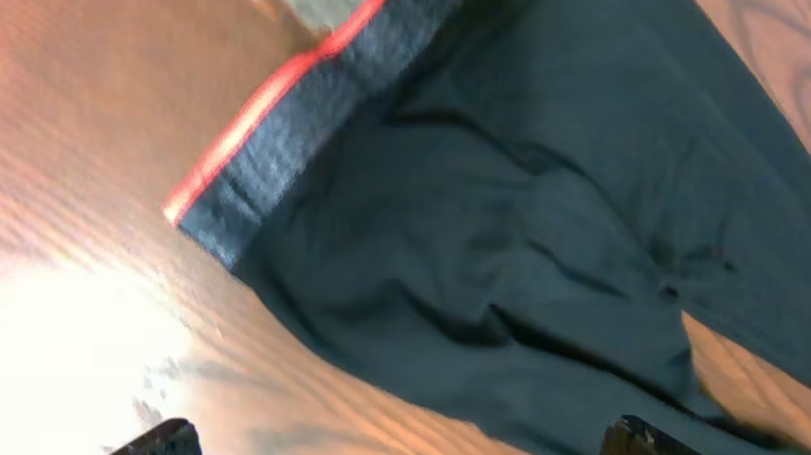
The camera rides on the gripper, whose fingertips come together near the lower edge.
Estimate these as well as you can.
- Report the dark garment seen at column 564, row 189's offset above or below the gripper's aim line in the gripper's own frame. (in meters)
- Move 0.05m down.
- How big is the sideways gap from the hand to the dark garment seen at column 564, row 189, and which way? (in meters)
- Probably 0.12m to the right.
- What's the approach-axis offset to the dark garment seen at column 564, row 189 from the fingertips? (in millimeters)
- 289mm.
